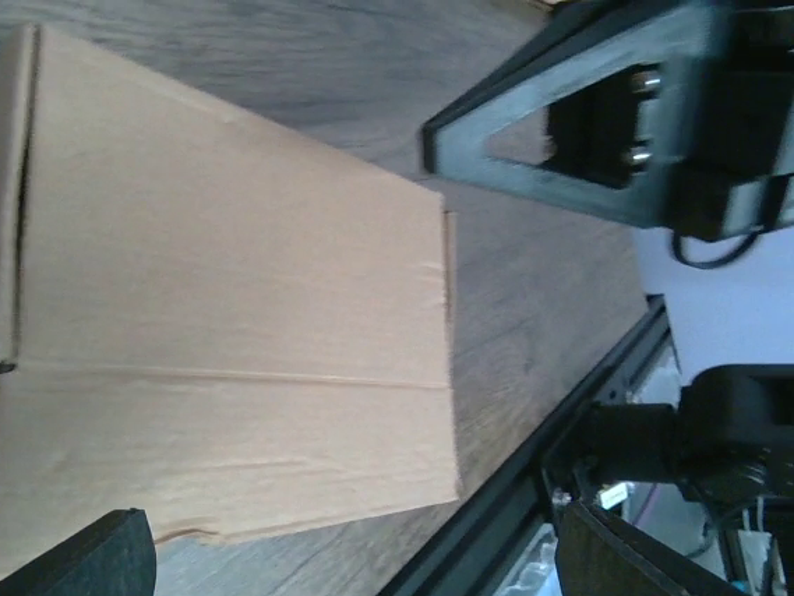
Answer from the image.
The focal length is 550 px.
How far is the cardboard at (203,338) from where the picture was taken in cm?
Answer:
about 16.4 cm
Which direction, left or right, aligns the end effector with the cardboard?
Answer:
left
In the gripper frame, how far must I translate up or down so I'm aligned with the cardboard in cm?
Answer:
0.3 cm up
